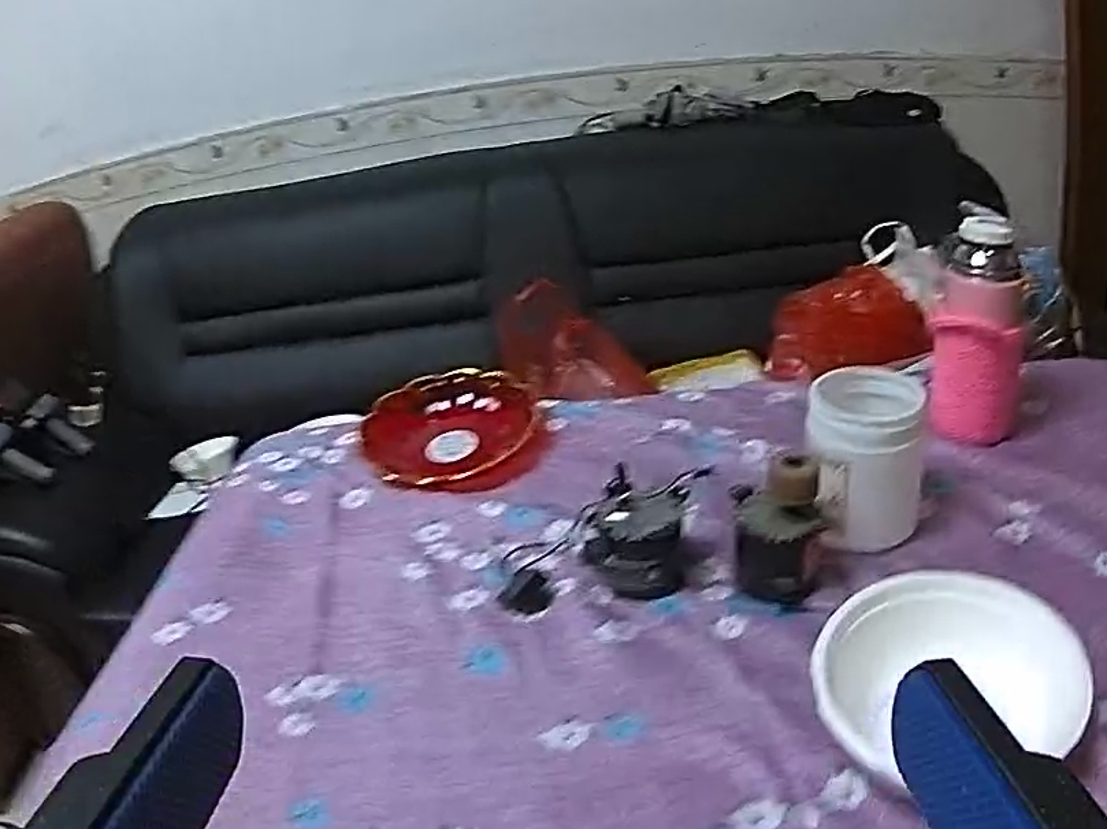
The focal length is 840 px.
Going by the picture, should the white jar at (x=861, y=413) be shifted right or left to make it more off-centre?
right
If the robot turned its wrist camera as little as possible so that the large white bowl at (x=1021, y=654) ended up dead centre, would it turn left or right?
right
